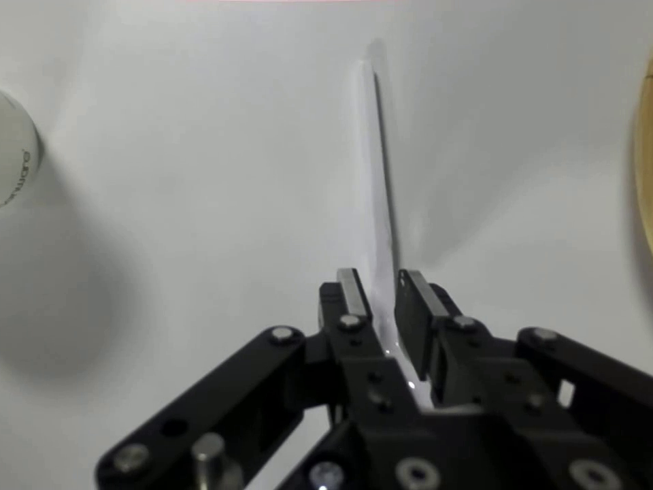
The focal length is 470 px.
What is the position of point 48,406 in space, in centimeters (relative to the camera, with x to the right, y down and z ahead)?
(-12.8, 7.5, 20.6)

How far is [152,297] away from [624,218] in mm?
184

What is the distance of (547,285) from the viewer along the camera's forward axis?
0.595 feet

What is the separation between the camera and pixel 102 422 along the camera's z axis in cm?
20.5

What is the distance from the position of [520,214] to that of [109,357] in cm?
17.9

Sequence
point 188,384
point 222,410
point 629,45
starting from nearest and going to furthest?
1. point 222,410
2. point 629,45
3. point 188,384

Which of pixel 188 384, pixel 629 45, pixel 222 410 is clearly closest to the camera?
pixel 222 410

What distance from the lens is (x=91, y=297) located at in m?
0.196

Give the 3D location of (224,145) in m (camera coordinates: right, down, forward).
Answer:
(-0.041, -0.040, 0.182)

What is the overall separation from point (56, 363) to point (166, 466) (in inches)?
6.32

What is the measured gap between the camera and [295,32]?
0.173 metres

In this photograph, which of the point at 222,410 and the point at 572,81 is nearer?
the point at 222,410

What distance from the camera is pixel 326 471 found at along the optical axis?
77 mm

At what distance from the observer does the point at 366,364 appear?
100 millimetres

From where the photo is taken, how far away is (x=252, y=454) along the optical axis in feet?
0.324

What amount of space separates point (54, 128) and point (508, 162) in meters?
0.181

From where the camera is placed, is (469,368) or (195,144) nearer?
(469,368)

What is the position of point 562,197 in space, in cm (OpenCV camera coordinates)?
(8.5, -1.7, 17.6)

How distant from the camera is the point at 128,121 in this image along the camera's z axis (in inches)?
7.21

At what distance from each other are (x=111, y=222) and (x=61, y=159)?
1.32 inches

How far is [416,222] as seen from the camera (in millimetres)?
181

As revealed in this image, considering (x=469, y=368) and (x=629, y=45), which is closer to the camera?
(x=469, y=368)

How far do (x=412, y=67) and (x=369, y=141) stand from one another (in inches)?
1.19
